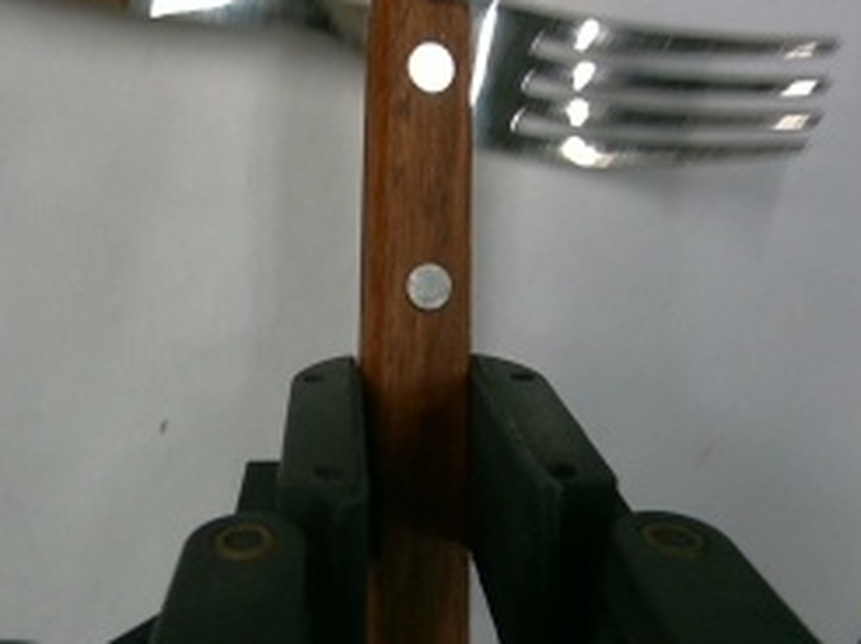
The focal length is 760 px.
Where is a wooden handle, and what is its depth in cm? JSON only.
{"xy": [414, 232], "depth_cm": 8.4}
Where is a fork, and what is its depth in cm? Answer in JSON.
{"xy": [600, 92], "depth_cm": 12.3}
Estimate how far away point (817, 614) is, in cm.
12.6
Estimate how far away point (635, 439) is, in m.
0.126
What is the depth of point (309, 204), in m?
0.126
